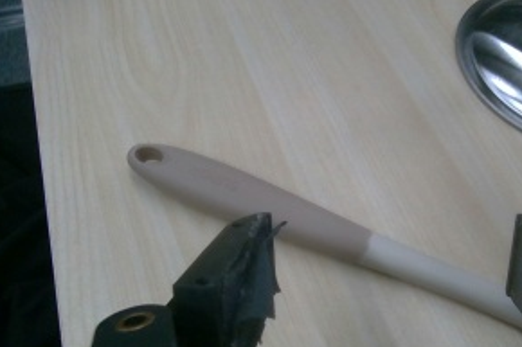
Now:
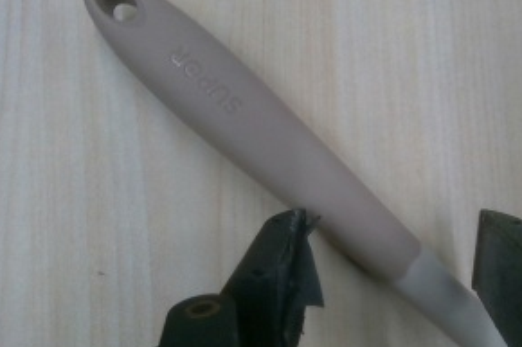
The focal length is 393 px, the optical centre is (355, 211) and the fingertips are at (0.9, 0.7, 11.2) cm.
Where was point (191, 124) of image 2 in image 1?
[210, 210]
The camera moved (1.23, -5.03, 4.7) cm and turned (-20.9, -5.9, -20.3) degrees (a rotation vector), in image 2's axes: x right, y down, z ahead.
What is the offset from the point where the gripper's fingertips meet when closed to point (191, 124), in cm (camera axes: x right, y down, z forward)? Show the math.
Match in image 1: (210, 210)
Lens distortion: small
Without the rotation = (210, 210) rotated by (20.9, 5.9, 20.3) degrees = (279, 17)
Shift in y = 17 - 124 = -107 px
Pixels from centre = 17 - 211 = -194 px
Depth = (focal length * move down - pixels from centre * move ahead) / shift = (393 * (-5.03) - (-194) * 4.7) / (-107) = (-1976.79 - (-911.8)) / (-107) = -1064.99 / (-107) = 10.0 cm
Right of the camera = (x - centre x) * depth / focal length = (191 - 355) * 10.0 / 393 = -4.2 cm
Down from the camera = (y - centre y) * depth / focal length = (124 - 211) * 10.0 / 393 = -2.2 cm
Offset = (right, down, depth) - fingertips = (-4.2, -2.2, 10.0) - (0.9, 0.7, 11.2) = (-5.1, -2.9, -1.2) cm
Would the fingertips close on that exact spot? no
